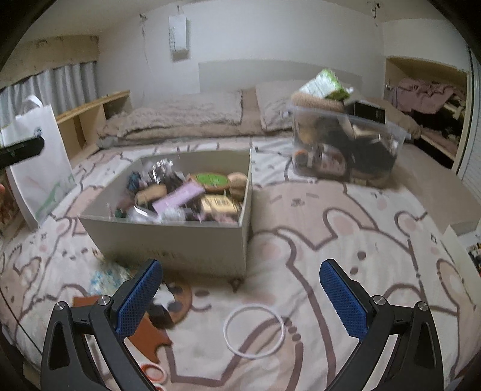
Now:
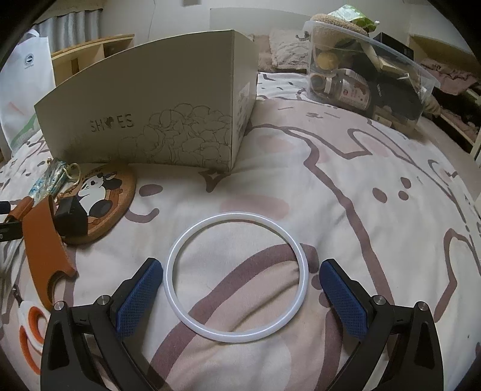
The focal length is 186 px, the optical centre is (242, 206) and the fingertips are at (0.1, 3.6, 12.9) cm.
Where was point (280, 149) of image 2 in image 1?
[272, 255]
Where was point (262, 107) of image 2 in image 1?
[258, 205]
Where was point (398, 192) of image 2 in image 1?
[350, 269]
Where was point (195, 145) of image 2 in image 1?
[224, 269]
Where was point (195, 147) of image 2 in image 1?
[224, 269]
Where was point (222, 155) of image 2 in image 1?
[239, 272]
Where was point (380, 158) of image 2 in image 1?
[343, 239]
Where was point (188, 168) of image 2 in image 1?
[221, 279]
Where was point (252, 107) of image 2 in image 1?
[250, 208]
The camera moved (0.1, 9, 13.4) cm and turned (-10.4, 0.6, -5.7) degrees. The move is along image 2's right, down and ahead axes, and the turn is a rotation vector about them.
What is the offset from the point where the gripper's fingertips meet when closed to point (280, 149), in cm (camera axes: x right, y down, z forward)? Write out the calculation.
Match in image 1: (272, 255)
Lens distortion: small
With the camera's turn undone = (272, 255) rotated by (10.4, -0.6, 5.7) degrees = (266, 223)
Disparity in y = 223 − 149 = 74 px
Pixels from centre = 223 − 206 = 17 px
Depth = (focal length × move down − pixels from centre × move ahead) / disparity = (186 × 9 − 17 × 13.4) / 74 = (1674 − 227.8) / 74 = 1446.2 / 74 = 19.5 cm
Right of the camera ≈ 4.2 cm
Down from the camera ≈ -6.3 cm
From the fingertips = (right, down, depth) − fingertips = (4.2, -6.3, 19.5) − (0.1, 3.6, 12.9) = (4.1, -9.9, 6.6) cm
Between the fingers? no
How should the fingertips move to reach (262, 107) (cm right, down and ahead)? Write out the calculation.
Match in image 1: (258, 205)
Lens distortion: too large to triangulate
Estimated depth ≈ 28.9 cm
Right of the camera ≈ 3.5 cm
Down from the camera ≈ -17.3 cm
From the fingertips = (right, down, depth) − fingertips = (3.5, -17.3, 28.9) − (0.1, 3.6, 12.9) = (3.4, -20.9, 16.0) cm
Between the fingers? no
